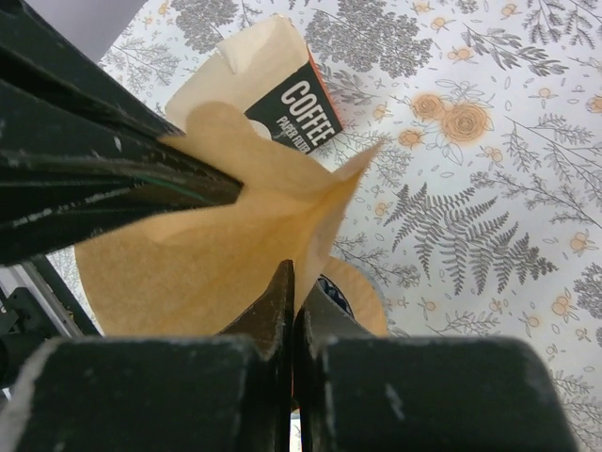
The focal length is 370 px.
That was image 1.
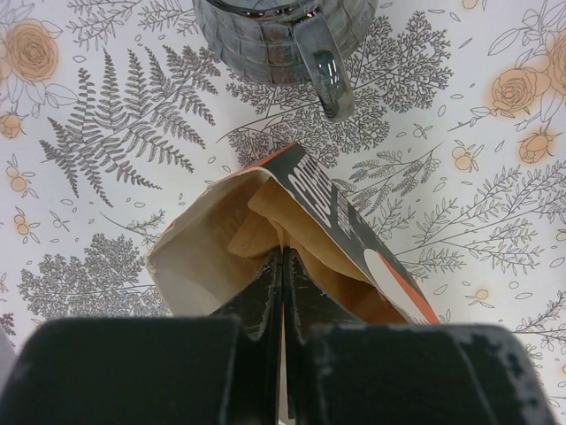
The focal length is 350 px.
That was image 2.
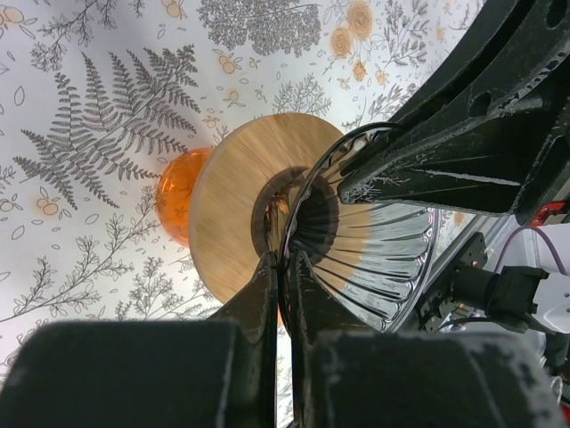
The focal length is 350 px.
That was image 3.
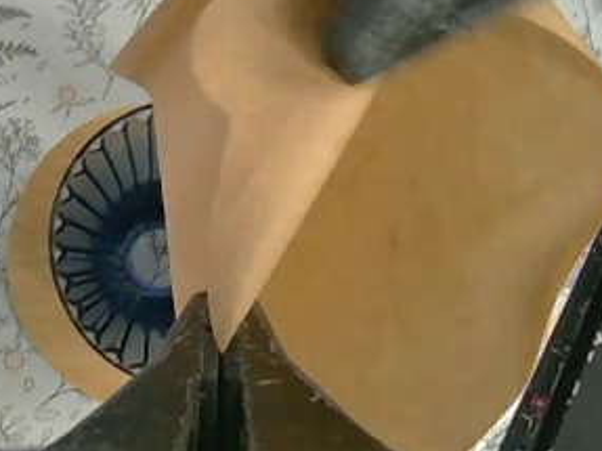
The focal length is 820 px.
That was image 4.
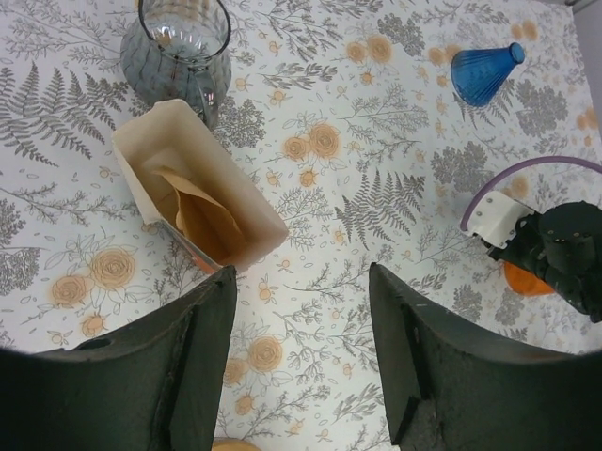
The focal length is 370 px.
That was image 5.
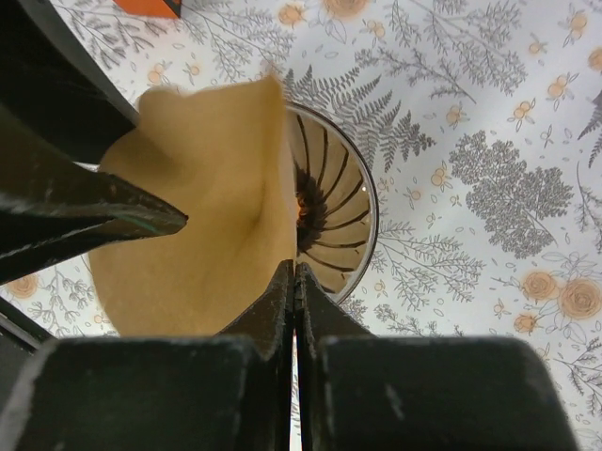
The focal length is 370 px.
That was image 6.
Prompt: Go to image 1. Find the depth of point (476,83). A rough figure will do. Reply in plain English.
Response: Point (476,83) is at a depth of 38 cm.

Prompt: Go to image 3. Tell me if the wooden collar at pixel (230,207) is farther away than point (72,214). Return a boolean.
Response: False

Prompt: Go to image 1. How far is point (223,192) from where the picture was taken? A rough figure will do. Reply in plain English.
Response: The estimated depth of point (223,192) from the camera is 13 cm.

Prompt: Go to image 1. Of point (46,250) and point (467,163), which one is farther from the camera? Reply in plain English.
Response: Measured from the camera, the farther of point (467,163) and point (46,250) is point (467,163).

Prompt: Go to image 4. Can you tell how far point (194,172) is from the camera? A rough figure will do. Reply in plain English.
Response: The estimated depth of point (194,172) from the camera is 12 cm.

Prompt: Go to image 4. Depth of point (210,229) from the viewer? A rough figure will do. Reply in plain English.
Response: Along the camera's viewing axis, point (210,229) is 12 cm out.

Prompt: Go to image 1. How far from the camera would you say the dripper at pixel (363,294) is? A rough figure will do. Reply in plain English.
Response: The distance between the lens and the dripper at pixel (363,294) is 27 cm.

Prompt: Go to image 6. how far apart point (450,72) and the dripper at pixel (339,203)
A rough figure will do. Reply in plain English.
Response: A string stretched from point (450,72) to the dripper at pixel (339,203) would measure 24 cm.

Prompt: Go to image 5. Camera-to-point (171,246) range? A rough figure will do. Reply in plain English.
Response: The image puts point (171,246) at a depth of 38 cm.

